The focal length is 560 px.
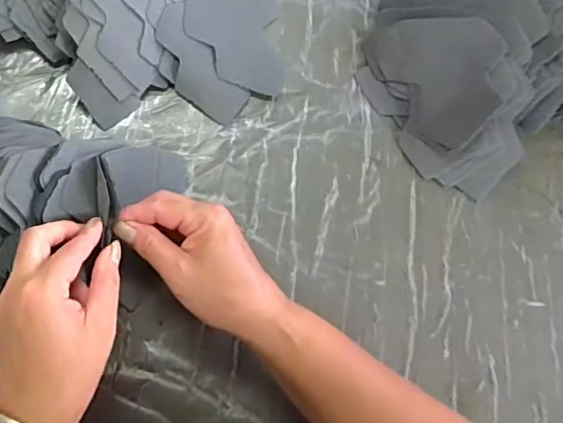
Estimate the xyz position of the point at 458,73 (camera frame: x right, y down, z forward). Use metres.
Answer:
(0.149, -0.124, 0.510)

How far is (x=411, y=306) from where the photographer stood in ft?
1.634

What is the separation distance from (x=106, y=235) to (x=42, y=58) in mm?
192

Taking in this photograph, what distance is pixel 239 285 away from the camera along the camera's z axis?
1.281 ft

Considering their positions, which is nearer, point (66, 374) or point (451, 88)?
point (66, 374)

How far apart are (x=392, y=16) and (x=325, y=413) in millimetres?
347

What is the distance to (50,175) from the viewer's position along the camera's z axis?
1.251ft

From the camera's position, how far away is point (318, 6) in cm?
53.6

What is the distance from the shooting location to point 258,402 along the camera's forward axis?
45.4 cm

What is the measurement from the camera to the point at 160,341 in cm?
44.6

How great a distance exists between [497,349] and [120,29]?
39.7cm

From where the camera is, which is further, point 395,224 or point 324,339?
point 395,224

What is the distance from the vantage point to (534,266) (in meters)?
0.526

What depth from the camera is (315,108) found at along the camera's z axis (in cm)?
51.5

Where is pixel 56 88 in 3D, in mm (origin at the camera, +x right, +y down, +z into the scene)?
(-204, -110, 468)

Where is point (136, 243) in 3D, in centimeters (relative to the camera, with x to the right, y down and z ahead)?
(-10.5, 2.2, 40.0)

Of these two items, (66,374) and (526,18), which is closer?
(66,374)

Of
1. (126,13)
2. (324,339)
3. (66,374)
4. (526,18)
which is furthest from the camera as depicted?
(526,18)

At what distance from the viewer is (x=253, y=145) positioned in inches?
19.57

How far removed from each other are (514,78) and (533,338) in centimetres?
20.7

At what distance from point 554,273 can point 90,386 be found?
0.383 metres

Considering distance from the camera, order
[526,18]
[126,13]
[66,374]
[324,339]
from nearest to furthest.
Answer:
[66,374] → [324,339] → [126,13] → [526,18]

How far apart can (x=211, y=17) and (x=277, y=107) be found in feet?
0.343
